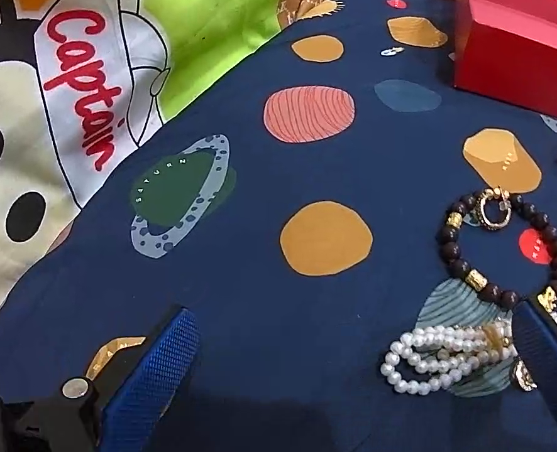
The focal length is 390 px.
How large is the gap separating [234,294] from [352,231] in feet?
0.174

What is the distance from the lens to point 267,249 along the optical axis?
0.148m

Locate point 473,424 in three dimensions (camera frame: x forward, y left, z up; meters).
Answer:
(0.104, -0.060, -0.068)

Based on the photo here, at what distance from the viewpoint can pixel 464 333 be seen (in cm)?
11.5

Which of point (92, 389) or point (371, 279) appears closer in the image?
point (92, 389)

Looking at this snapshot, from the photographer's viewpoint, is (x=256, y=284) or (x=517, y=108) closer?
(x=256, y=284)

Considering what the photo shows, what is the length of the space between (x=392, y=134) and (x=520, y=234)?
81mm

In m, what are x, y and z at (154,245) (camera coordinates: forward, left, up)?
(0.149, 0.050, -0.008)

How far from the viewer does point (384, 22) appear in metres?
0.277

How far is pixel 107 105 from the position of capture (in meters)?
0.171

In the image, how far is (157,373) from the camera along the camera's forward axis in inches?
3.69

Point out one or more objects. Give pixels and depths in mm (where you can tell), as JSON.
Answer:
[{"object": "dark bead bracelet", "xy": [501, 255]}, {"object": "white pearl bracelet", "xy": [446, 358]}, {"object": "bright cartoon-monkey quilt", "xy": [36, 34], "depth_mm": 132}]

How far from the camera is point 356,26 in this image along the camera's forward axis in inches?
10.69

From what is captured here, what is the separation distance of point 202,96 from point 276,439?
0.595 feet

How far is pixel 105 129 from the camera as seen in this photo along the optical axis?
18.2 centimetres

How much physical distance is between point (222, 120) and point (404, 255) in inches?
4.55

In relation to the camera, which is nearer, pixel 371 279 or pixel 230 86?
pixel 371 279

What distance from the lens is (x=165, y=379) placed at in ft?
0.318
